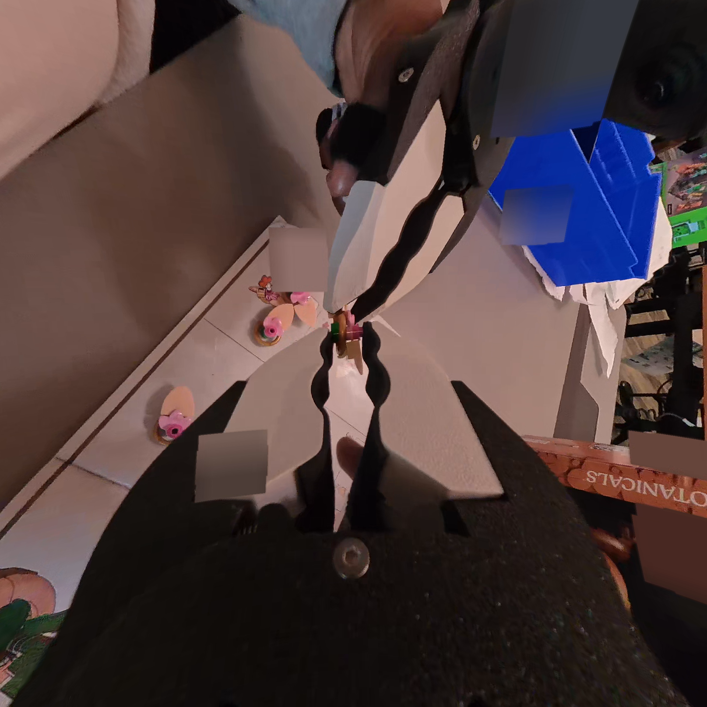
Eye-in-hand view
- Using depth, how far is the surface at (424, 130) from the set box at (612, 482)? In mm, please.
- 249 millimeters.
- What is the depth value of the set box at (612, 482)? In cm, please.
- 20.5 centimeters.
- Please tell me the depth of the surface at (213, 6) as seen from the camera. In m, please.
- 0.214 meters.
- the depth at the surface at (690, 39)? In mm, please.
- 95 millimeters.
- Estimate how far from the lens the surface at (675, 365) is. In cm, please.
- 147.1 centimeters.
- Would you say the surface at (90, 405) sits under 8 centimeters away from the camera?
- Nope.
